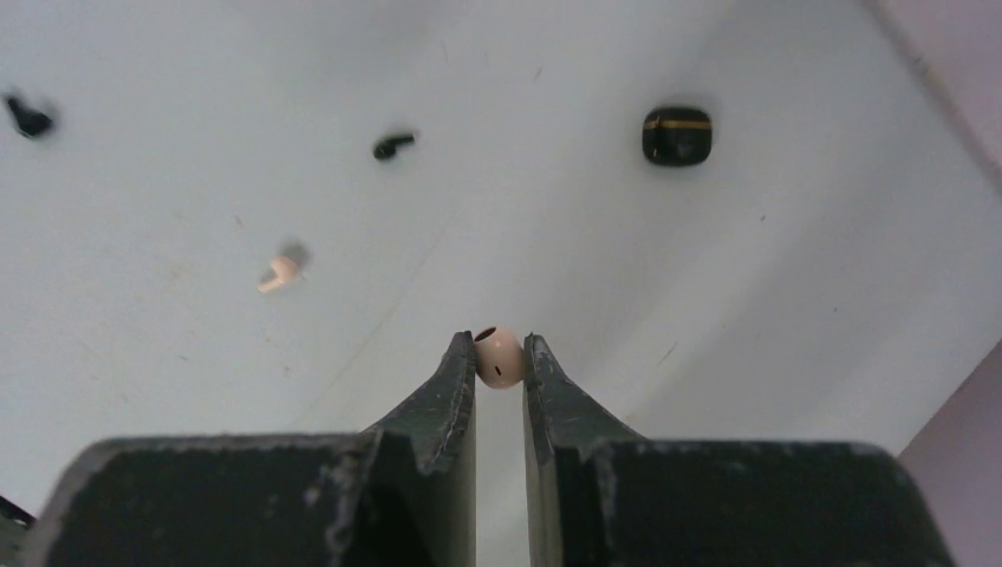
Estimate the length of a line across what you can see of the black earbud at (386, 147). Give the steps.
Real span ≈ 2.8 cm
Opposite edges: (375, 156), (408, 133)
Apparent span = √((408 − 375)² + (156 − 133)²) = 40 px
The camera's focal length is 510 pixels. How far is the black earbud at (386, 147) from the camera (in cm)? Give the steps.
Depth = focal length × real span ÷ apparent span = 510 × 2.8 ÷ 40 = 35.7 cm
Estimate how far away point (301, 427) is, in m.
0.370
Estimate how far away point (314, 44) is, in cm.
34.1
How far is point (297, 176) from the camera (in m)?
0.349
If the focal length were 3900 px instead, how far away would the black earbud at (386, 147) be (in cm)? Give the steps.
Depth = focal length × real span ÷ apparent span = 3900 × 2.8 ÷ 40 = 273.0 cm
